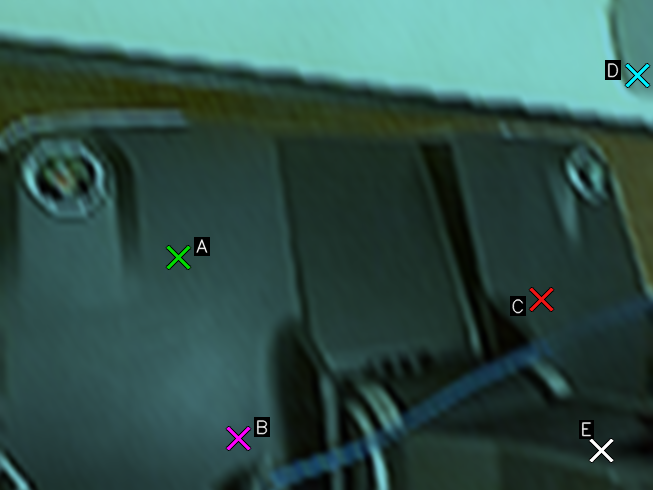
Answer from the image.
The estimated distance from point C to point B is 0.332 m.
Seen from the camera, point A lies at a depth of 0.448 m.
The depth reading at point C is 0.557 m.
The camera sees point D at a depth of 1.013 m.
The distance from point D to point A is 0.961 m.
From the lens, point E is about 0.268 m away.
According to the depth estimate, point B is 0.418 m from the camera.
